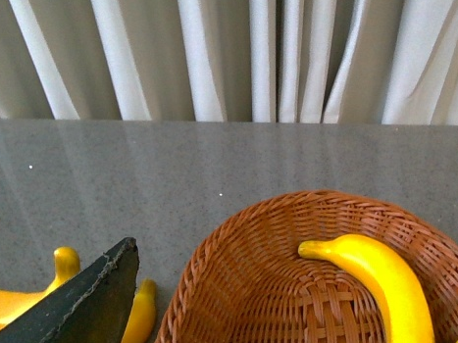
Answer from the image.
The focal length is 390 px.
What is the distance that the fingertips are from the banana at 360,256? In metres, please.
0.261

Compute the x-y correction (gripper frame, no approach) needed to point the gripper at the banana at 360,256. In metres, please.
right 0.073 / down 0.173

